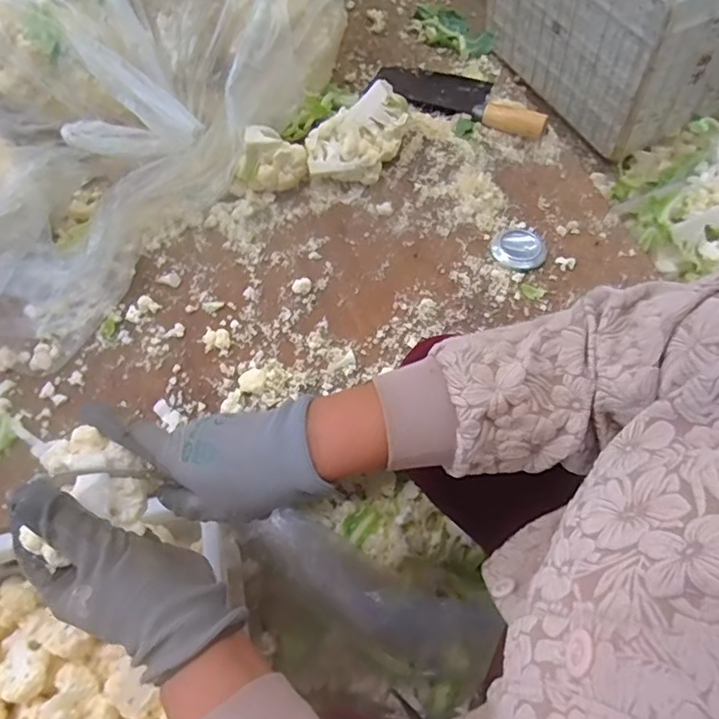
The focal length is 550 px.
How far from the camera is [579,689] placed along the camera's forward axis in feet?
0.660

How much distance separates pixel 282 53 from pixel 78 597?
579mm

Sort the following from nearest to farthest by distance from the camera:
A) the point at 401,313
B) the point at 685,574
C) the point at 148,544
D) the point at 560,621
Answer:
the point at 685,574, the point at 560,621, the point at 148,544, the point at 401,313

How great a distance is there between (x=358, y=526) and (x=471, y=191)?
424 millimetres

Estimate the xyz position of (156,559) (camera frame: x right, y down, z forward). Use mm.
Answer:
(-114, 113, 313)

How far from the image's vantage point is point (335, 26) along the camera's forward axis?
0.709 metres

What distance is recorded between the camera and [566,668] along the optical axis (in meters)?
0.211

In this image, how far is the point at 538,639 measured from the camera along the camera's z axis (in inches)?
9.14

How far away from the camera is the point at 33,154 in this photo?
0.581 meters

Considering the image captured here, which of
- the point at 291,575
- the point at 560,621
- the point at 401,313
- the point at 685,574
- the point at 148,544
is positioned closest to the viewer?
the point at 685,574

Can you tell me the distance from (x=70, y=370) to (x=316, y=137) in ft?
1.254

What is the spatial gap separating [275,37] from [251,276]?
260mm

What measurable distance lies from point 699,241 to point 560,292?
0.723 ft

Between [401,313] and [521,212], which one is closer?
[401,313]

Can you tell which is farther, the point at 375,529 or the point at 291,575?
the point at 375,529

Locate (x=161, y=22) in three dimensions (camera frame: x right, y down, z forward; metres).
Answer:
(-0.227, -0.386, 0.636)

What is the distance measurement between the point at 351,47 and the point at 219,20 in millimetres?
254

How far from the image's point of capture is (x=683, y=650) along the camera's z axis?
0.513 ft

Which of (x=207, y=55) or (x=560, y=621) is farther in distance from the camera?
(x=207, y=55)

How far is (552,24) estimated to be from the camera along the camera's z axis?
3.386ft

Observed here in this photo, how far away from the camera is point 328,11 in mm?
693

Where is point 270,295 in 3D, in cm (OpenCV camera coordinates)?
(-10.0, -7.2, 62.1)

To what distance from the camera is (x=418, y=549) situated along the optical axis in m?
0.639
